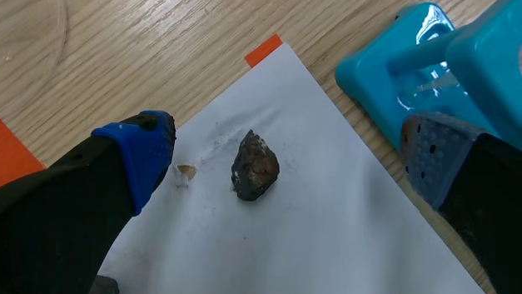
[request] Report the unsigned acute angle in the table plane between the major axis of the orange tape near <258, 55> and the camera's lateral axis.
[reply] 38 degrees
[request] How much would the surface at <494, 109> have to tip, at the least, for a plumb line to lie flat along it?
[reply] 5 degrees
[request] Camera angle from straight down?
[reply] 9 degrees
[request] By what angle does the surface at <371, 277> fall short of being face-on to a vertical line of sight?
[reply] 0 degrees
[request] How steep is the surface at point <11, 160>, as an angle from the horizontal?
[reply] 0 degrees
